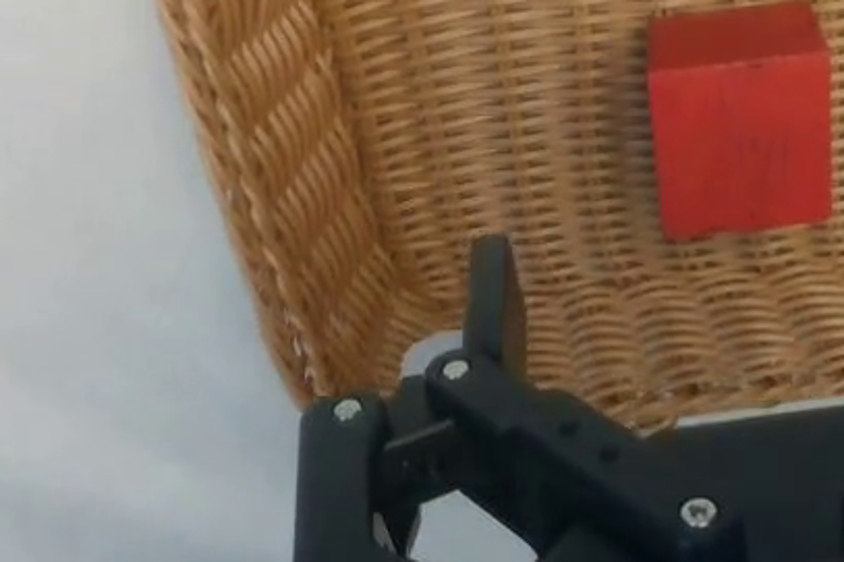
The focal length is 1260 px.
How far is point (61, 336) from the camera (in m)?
0.467
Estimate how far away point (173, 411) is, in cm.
48.4
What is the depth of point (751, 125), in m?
0.355
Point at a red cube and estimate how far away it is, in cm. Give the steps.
Pixel: (737, 77)
Edge pixels: (732, 10), (753, 229)
Size in the image = sqrt((753 - 732)**2 + (229 - 10)**2) = 220 px
Actual size ~ 6.5 cm
Distance from the camera = focal length * actual size / size in the image = 1260 * 6.5 / 220 = 37.2 cm
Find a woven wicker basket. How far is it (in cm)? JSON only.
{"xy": [409, 57], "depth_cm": 39.7}
